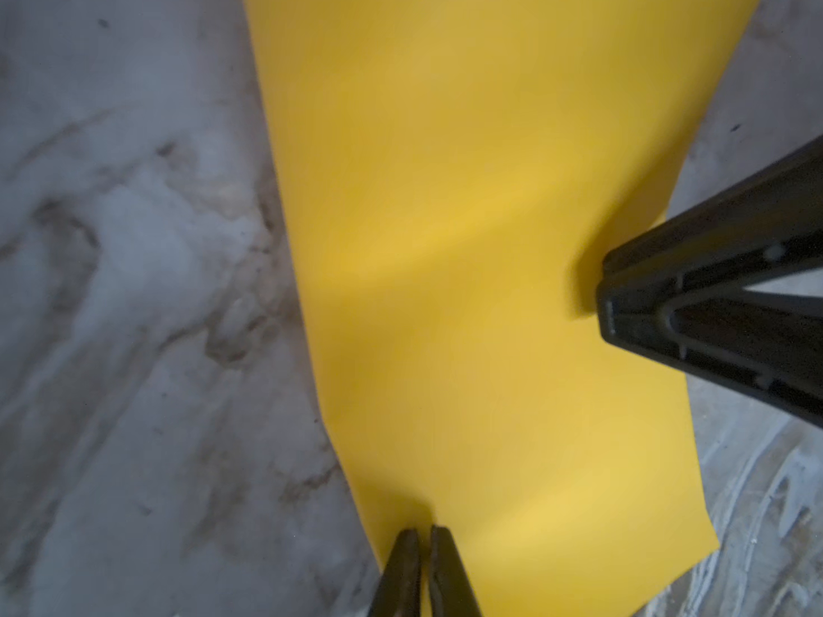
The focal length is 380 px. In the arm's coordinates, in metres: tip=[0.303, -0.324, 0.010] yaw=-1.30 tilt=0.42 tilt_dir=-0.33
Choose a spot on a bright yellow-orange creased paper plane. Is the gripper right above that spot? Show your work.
Bright yellow-orange creased paper plane: pixel (484, 120)
Spot straight below the gripper: (417, 550)
Offset right in the picture ≈ 0.013 m
Offset up in the picture ≈ 0.095 m
Picture right, in the arm's axes = (cos(yaw), sin(yaw)) = (cos(-1.30), sin(-1.30)) = (0.267, -0.964)
Picture up, in the arm's axes = (-sin(yaw), cos(yaw)) = (0.964, 0.267)
Move = offset right × picture right + offset up × picture up = 0.013 × (0.267, -0.964) + 0.095 × (0.964, 0.267) = (0.095, 0.013) m
Goal = tip + move = (0.303, -0.324) + (0.095, 0.013) = (0.398, -0.311) m
Distance to move = √(0.095² + 0.013²) = 0.096 m
Lined up (within 0.02 m)? 0.096 ≥ 0.02, so no
